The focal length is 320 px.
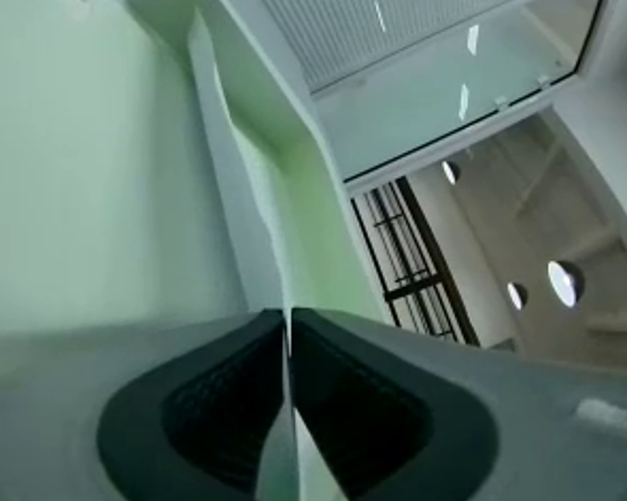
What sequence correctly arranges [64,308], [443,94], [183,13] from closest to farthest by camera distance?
[64,308] → [183,13] → [443,94]

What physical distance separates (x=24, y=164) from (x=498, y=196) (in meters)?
6.00

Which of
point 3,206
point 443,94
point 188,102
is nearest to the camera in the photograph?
point 3,206

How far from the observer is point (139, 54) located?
150 mm

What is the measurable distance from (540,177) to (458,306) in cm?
348.6

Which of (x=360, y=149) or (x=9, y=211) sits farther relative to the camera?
(x=360, y=149)

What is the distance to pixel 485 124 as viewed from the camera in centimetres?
169.2

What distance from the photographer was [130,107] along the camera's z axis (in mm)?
137

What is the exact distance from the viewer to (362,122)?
1.53 m

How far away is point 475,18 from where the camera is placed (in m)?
0.92

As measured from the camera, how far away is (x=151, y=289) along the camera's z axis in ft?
0.45

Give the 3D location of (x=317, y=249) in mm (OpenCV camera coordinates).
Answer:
(4, -1, 275)

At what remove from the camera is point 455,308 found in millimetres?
1917

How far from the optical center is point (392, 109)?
1.49 metres

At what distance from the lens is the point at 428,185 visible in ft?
20.26

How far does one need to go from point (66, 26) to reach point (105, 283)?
12.3 centimetres

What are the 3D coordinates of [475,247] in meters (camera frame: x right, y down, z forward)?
(2.996, 0.051, 5.783)

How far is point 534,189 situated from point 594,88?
10.362 ft

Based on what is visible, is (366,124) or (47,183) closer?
(47,183)

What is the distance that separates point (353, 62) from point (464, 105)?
0.93 metres

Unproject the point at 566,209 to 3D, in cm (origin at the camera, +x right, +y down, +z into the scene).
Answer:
(356.8, -36.9, 392.7)

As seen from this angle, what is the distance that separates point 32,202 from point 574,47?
2376 millimetres

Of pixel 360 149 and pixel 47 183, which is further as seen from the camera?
pixel 360 149
